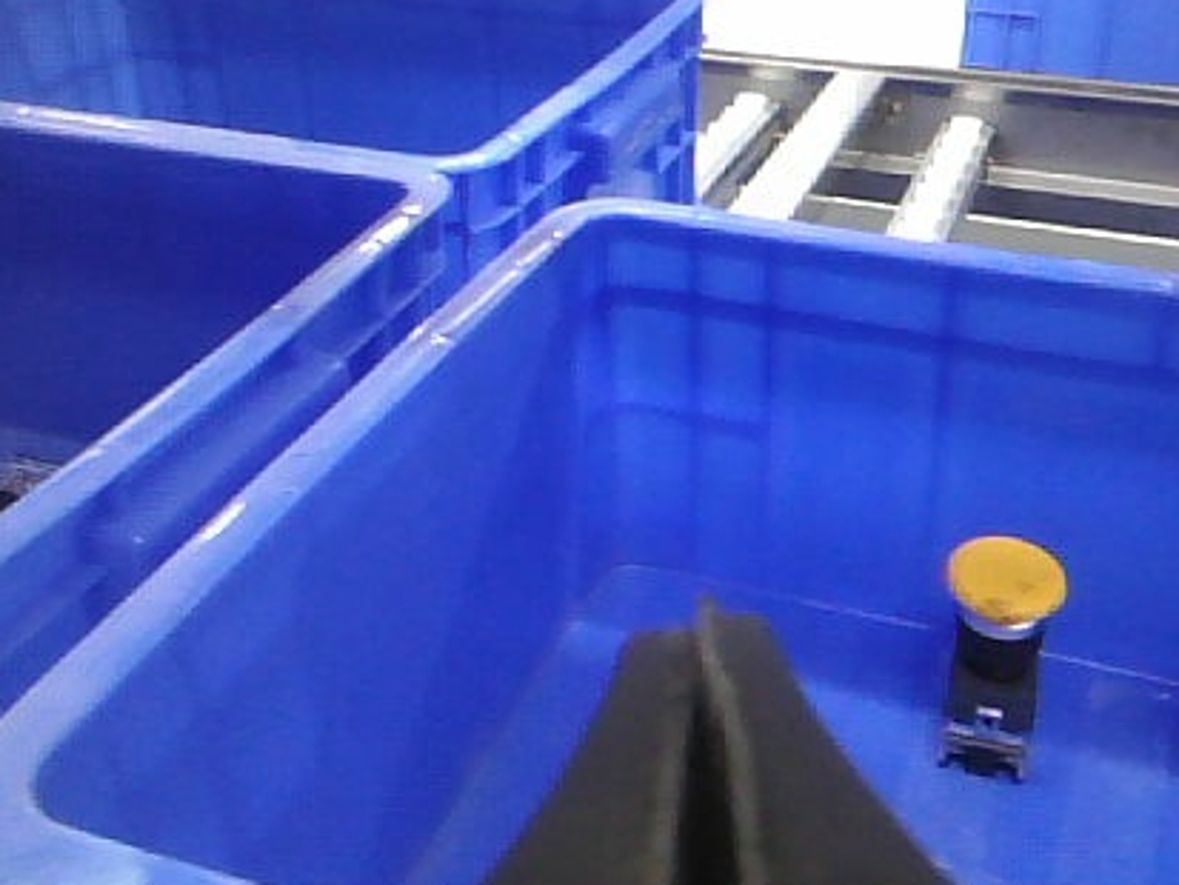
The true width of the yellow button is 3.6 centimeters.
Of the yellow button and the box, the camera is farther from the yellow button.
